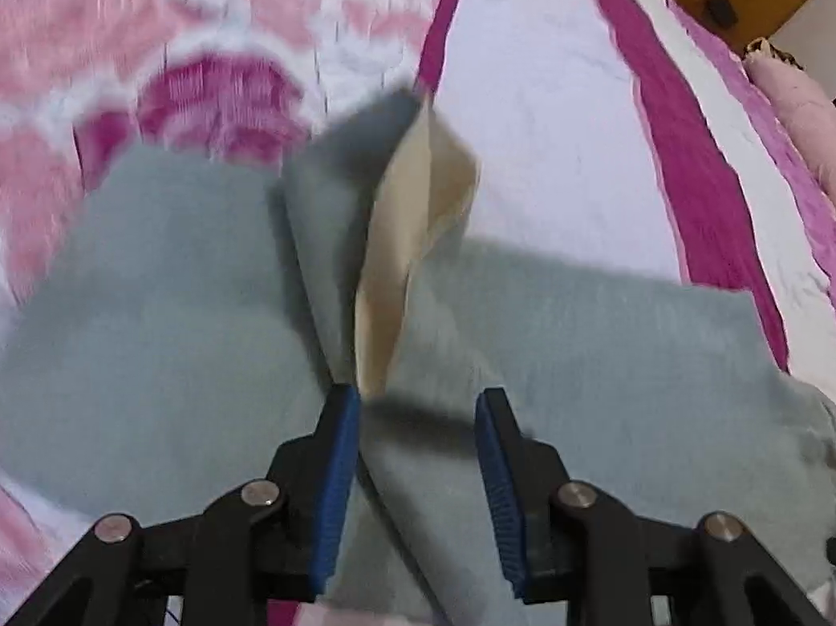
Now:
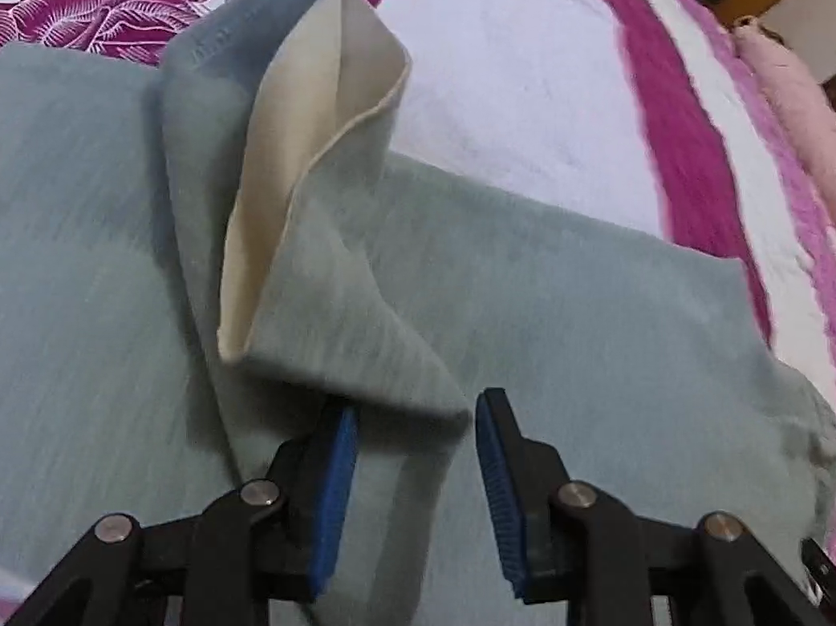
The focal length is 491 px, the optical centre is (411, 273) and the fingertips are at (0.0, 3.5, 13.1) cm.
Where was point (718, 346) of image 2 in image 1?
[735, 369]
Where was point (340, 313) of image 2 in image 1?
[447, 360]
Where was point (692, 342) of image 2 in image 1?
[712, 366]
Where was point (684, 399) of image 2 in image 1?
[705, 416]
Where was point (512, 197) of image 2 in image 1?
[556, 259]
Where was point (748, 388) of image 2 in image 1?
[765, 403]
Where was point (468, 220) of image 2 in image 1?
[525, 282]
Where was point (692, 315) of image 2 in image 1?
[711, 344]
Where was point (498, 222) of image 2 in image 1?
[548, 280]
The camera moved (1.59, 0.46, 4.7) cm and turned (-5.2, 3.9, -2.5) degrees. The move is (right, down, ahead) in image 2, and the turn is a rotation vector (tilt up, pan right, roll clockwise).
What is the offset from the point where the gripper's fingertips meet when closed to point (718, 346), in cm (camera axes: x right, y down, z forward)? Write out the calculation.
Match in image 1: (735, 369)
Lens distortion: too large to triangulate
Depth ~ 23.1 cm
Right of the camera ~ 17.0 cm
Down from the camera ~ 4.1 cm
Offset = (right, down, depth) - fingertips = (17.0, 4.1, 23.1) - (0.0, 3.5, 13.1) = (17.0, 0.6, 10.0) cm
Between the fingers? no
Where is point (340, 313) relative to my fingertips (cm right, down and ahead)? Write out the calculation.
Match in image 1: (447, 360)
Lens distortion: small
With the camera's turn undone = (447, 360) rotated by (5.2, -3.9, 2.5) degrees = (410, 315)
Shift in x = 410 - 340 = 70 px
Pixels from centre = 410 - 411 = -1 px
Depth = (focal length * move right - pixels from centre * move ahead) / shift = (491 * 1.59 - (-1) * 4.7) / 70 = (780.69 - (-4.7)) / 70 = 785.39 / 70 = 11.2 cm
Right of the camera = (x - centre x) * depth / focal length = (340 - 411) * 11.2 / 491 = -1.6 cm
Down from the camera = (y - centre y) * depth / focal length = (313 - 273) * 11.2 / 491 = 0.9 cm
Offset = (right, down, depth) - fingertips = (-1.6, 0.9, 11.2) - (0.0, 3.5, 13.1) = (-1.6, -2.6, -1.9) cm
Between the fingers? no
